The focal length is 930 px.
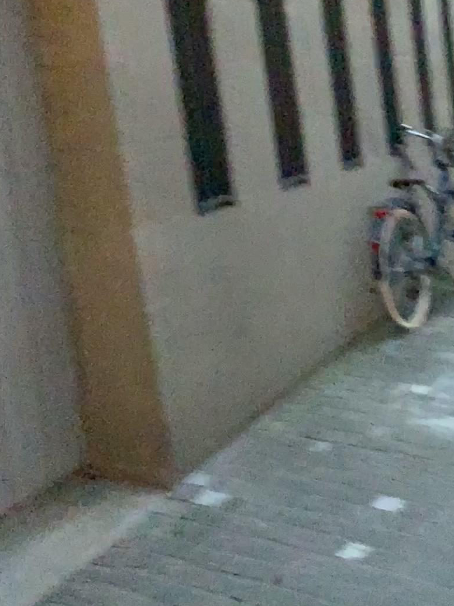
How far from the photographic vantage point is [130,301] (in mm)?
3406

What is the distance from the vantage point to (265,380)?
14.4ft

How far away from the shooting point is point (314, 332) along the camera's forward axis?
4875 millimetres

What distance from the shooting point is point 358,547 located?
9.40 ft

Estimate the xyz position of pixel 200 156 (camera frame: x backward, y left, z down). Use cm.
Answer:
(-394, 11, -62)

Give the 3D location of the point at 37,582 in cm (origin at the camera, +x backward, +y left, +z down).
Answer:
(-286, 55, 81)

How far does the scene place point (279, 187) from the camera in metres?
4.64

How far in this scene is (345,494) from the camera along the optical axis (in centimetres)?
322

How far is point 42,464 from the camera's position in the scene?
138 inches

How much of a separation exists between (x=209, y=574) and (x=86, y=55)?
1754mm

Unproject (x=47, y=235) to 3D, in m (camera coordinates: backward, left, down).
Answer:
(-3.46, 0.66, -0.25)

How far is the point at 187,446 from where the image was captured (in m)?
3.75

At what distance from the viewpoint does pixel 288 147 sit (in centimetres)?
478
